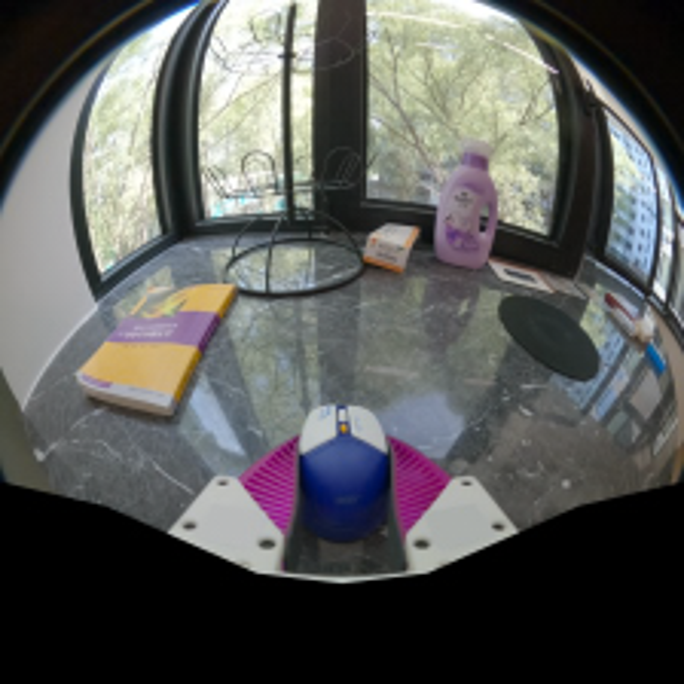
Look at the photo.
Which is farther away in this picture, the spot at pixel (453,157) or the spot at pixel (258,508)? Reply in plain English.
The farther one is the spot at pixel (453,157).
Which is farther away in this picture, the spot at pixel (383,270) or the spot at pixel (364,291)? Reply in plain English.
The farther one is the spot at pixel (383,270).
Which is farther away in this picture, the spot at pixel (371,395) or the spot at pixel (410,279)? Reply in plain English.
The farther one is the spot at pixel (410,279).
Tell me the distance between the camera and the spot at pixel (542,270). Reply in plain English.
0.54 m or so.
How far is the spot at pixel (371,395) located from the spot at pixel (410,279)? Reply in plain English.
Roughly 0.26 m.
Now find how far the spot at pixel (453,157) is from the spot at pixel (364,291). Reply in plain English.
That's roughly 0.43 m.
